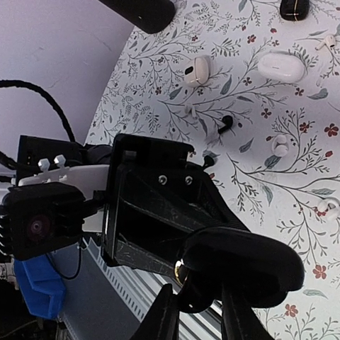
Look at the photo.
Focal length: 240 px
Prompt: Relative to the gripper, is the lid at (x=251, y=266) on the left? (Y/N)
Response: N

